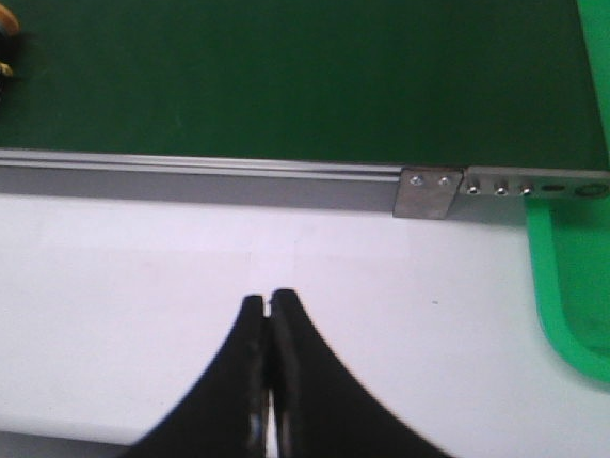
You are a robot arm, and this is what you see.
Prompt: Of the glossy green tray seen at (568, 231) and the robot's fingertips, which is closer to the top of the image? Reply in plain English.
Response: The glossy green tray seen at (568, 231) is closer to the top edge than the robot's fingertips.

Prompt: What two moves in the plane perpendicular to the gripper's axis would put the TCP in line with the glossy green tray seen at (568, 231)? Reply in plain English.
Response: It's 0.185m right and 0.067m down.

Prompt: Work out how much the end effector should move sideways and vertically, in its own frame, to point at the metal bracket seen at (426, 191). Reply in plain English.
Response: The gripper should go 0.091m right and 0.036m down.

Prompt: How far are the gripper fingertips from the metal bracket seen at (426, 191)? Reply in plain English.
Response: It measures 0.208m.

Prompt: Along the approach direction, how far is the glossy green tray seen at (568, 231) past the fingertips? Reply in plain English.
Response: 0.195m along the approach axis.

